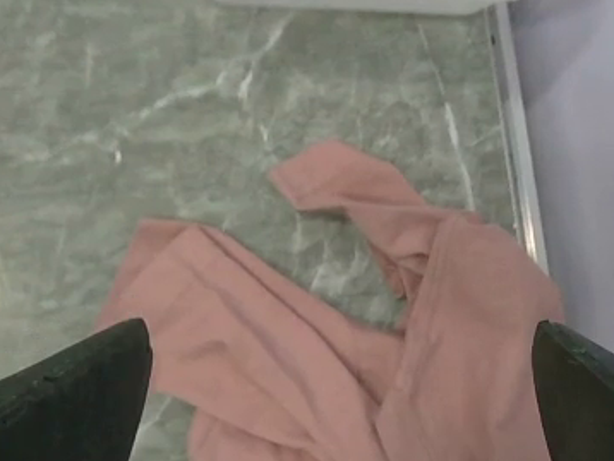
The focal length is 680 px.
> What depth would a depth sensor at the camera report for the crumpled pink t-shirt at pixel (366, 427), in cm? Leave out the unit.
38.4
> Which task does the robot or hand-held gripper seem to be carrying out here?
It seems to be handling a crumpled pink piece of fabric, perhaps to pick it up or fold it.
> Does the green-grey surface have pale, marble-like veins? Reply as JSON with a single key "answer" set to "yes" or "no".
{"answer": "yes"}
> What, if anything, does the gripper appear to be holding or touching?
The gripper's jaws are open and it doesn't appear to be holding anything.
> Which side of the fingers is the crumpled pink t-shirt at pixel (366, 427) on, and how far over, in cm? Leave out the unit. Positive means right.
+0.7
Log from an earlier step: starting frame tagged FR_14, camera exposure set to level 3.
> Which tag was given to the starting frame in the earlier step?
FR_14
